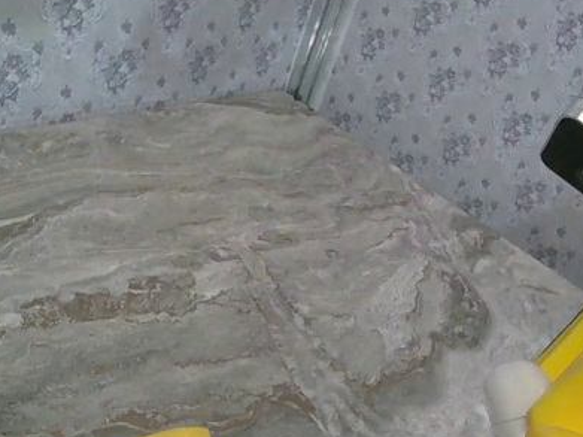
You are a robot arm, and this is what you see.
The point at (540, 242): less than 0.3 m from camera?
no
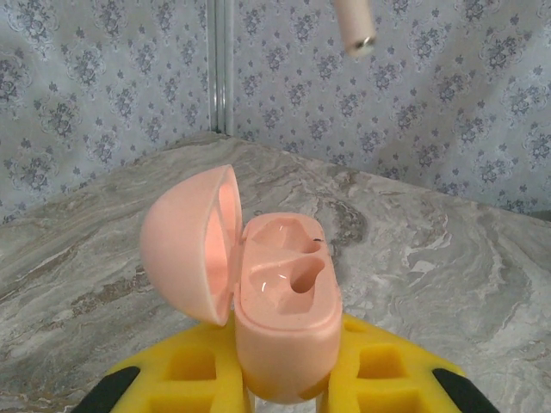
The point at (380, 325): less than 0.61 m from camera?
yes
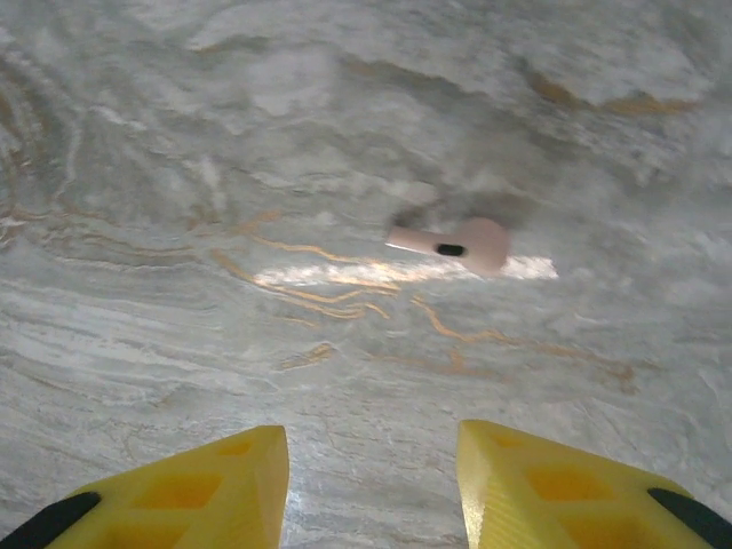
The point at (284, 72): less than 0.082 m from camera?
no
